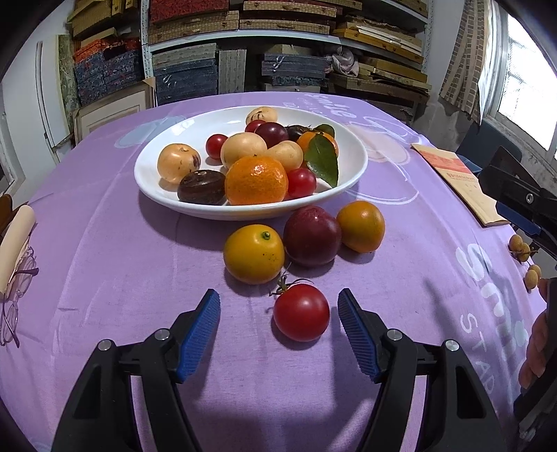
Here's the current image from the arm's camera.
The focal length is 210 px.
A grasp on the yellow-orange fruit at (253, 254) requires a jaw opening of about 3.7 centimeters.
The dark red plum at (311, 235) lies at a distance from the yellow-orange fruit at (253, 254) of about 3.7 centimeters.
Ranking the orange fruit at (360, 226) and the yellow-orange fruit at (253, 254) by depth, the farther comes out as the orange fruit.
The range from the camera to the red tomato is 10.3 centimeters.
